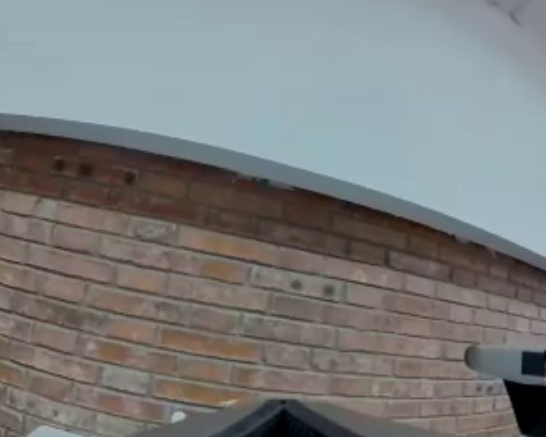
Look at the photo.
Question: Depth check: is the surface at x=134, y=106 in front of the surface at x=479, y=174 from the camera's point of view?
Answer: yep

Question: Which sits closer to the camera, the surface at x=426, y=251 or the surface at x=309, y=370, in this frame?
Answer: surface at x=309, y=370

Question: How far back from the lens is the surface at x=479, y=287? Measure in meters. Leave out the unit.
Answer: 0.786

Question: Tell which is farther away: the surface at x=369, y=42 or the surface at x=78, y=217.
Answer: surface at x=369, y=42

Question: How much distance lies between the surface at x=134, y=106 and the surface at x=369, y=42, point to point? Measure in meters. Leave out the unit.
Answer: 0.640

